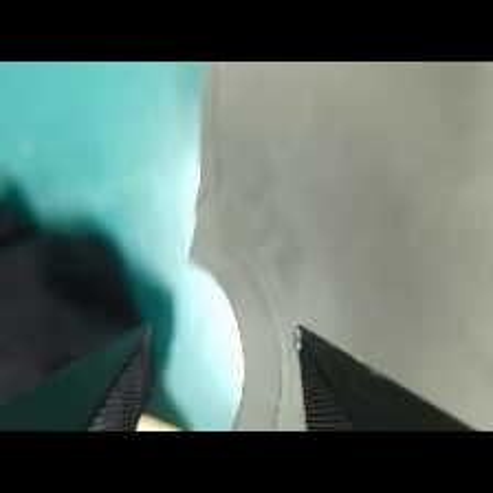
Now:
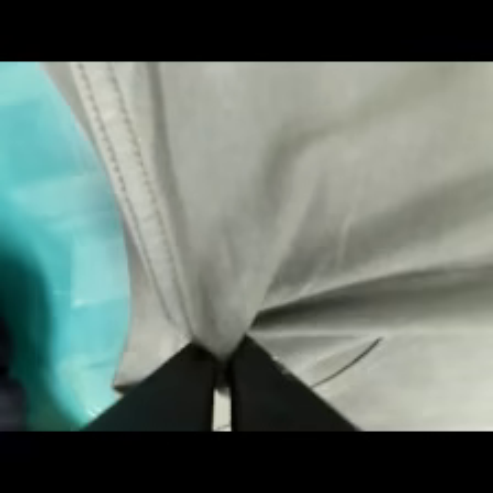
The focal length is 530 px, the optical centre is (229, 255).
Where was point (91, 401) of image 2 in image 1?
[187, 396]
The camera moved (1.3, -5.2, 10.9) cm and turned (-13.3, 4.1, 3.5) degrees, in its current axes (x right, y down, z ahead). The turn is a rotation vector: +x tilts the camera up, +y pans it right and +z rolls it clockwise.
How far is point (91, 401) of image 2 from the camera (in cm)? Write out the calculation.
In image 1: (187, 396)
Lens distortion: small
Corrected for the turn = (187, 396) rotated by (13.3, -4.1, -3.5) degrees = (155, 274)
Disparity in y = 274 - 401 = -127 px
Pixels from centre = 274 - 255 = 19 px
Depth = (focal length * move down - pixels from centre * move ahead) / disparity = (530 * (-5.2) - 19 * 10.9) / (-127) = (-2756 - 207.1) / (-127) = -2963.1 / (-127) = 23.3 cm
